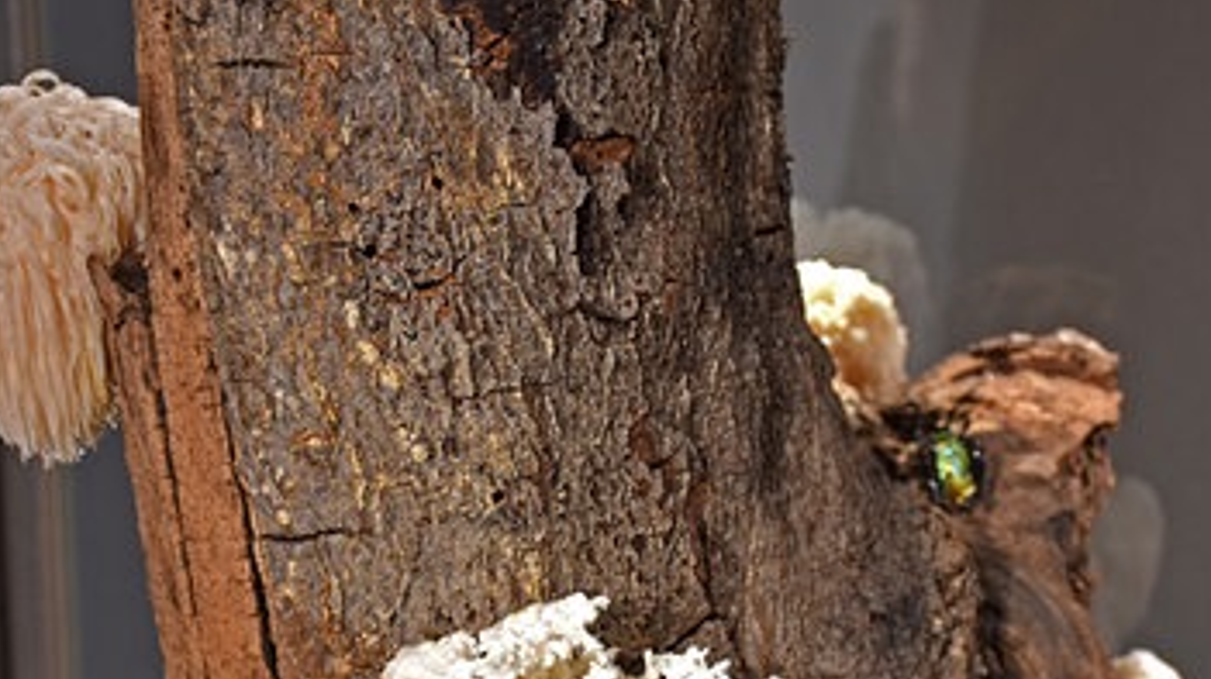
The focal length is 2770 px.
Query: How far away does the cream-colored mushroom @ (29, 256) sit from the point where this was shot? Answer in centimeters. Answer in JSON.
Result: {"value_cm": 64.8}
